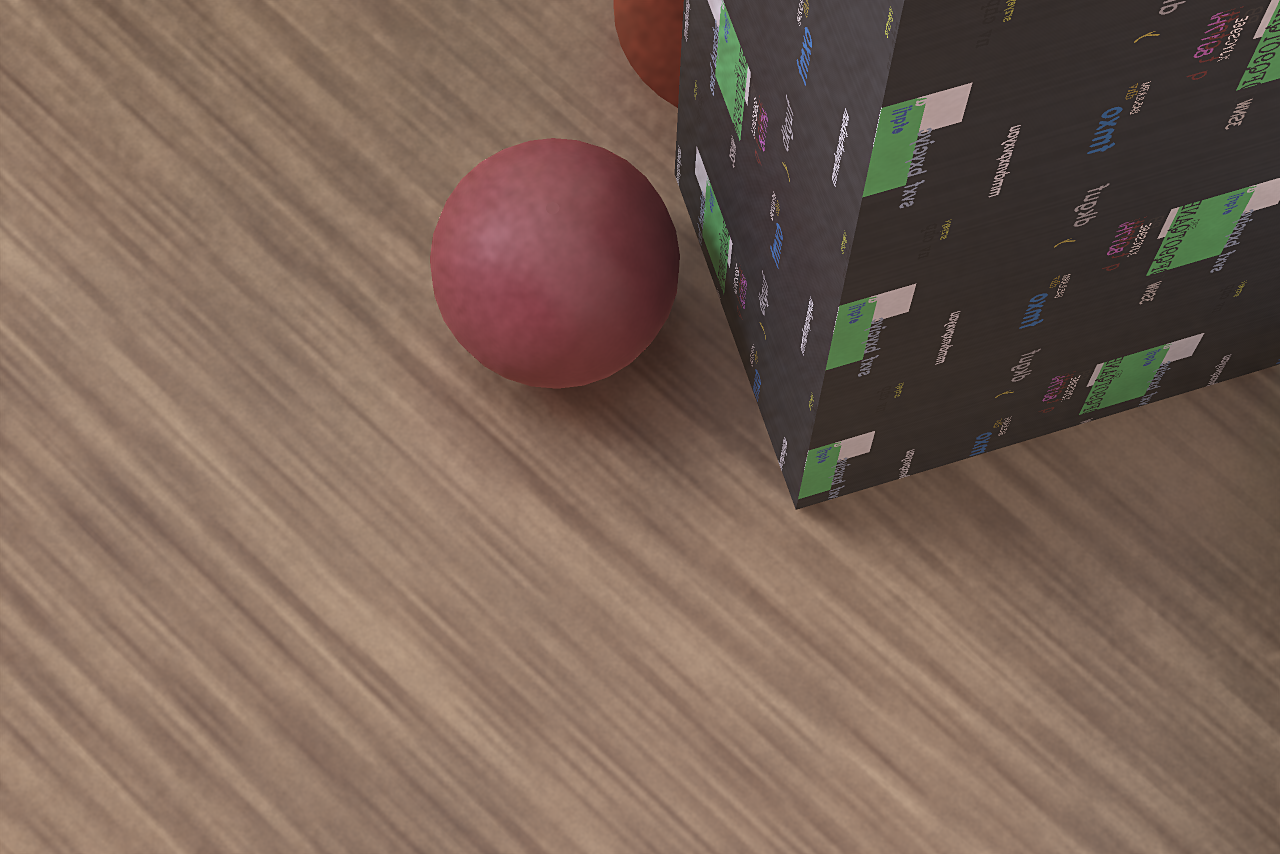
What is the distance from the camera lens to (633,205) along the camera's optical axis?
0.383 metres

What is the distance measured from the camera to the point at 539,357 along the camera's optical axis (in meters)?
0.384

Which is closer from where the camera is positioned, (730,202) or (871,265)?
(871,265)

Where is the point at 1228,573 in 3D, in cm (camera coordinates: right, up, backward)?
(9.5, -2.4, -40.0)

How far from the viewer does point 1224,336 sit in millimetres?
389

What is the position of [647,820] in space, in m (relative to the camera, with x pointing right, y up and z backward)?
(0.001, -0.061, -0.384)

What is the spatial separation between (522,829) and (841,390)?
0.087 meters

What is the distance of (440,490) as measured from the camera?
0.403 metres

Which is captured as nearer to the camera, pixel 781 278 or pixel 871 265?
pixel 871 265

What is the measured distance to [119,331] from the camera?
0.413 meters

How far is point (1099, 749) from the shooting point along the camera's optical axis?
389mm

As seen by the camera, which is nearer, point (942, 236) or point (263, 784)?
point (942, 236)

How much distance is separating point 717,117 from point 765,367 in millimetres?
43

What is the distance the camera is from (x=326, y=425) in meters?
0.407

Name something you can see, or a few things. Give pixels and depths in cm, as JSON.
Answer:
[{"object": "ball", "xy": [555, 263], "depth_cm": 37.6}]

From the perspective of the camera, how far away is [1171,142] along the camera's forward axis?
310 mm

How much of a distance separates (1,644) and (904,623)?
0.471 ft

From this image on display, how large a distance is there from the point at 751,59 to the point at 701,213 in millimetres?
75
